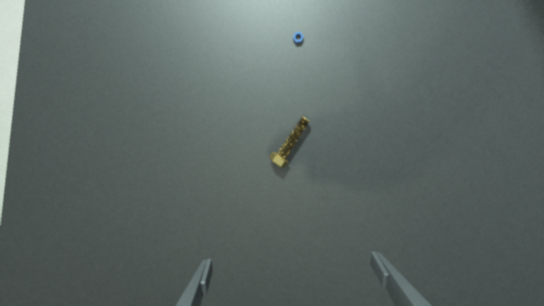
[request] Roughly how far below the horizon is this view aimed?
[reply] 81 degrees
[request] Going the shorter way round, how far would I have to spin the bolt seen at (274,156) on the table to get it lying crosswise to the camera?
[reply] 57 degrees
